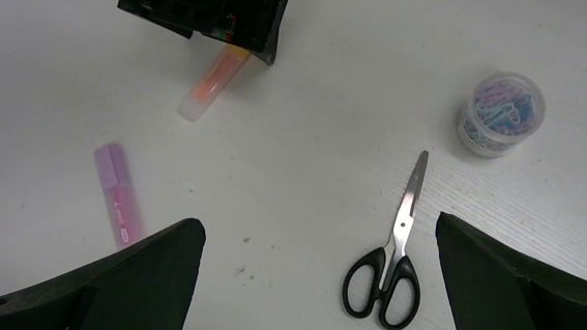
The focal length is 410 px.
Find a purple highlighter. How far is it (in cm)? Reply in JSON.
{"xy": [116, 193], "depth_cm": 36.5}
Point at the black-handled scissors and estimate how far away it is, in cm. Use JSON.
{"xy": [388, 258], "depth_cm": 34.7}
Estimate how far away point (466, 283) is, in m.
0.117
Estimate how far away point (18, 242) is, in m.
0.372
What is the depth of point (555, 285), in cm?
8.3
